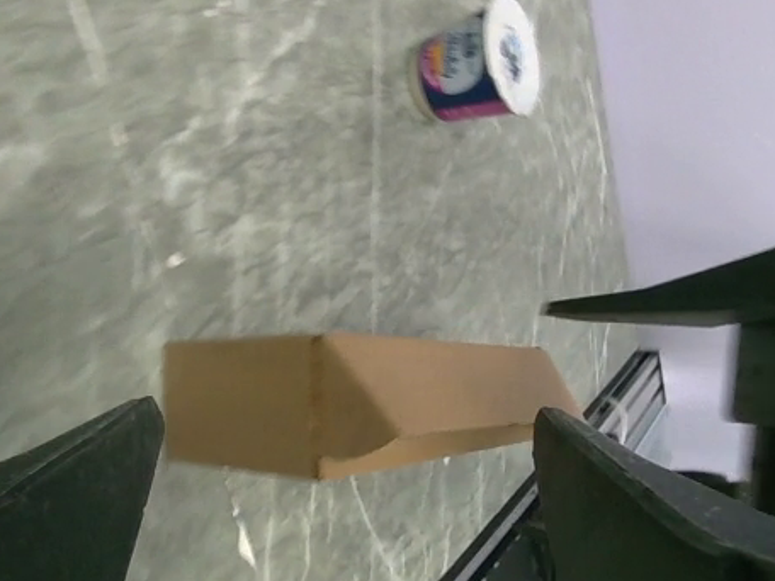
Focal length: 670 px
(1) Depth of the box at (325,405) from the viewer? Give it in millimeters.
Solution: Roughly 231 millimeters.
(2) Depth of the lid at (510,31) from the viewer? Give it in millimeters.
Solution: Roughly 410 millimeters.
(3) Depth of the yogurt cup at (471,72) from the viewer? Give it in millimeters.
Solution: Roughly 401 millimeters.
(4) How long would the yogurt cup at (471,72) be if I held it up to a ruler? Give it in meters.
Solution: Probably 0.083 meters.
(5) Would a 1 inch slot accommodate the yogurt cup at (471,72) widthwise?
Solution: nope
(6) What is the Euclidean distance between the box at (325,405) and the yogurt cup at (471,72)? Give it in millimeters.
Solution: They're about 263 millimeters apart.
